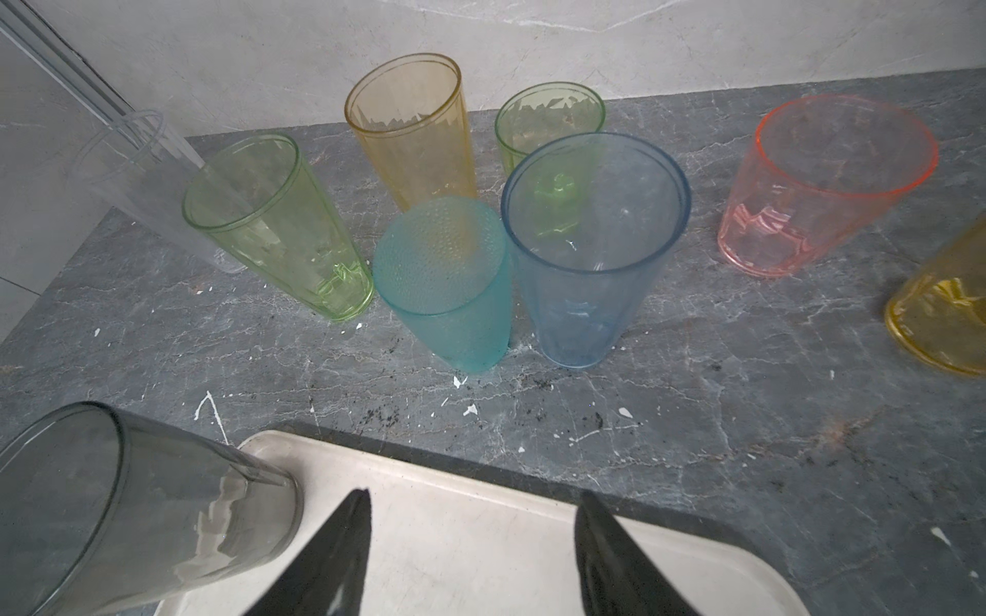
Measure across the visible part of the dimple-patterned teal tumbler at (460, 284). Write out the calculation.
True size ≈ 7.3 cm
Endpoints: (377, 290), (510, 281)
Size in the image = √((510 − 377)² + (290 − 281)²) = 133 px
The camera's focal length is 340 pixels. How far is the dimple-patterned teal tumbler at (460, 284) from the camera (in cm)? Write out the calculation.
Depth = focal length × true size / size in the image = 340 × 7.3 / 133 = 18.7 cm
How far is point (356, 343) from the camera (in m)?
0.316
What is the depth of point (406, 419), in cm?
27.4
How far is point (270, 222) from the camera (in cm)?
21.6
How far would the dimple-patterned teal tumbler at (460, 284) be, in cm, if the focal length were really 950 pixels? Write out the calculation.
Depth = focal length × true size / size in the image = 950 × 7.3 / 133 = 52.1 cm
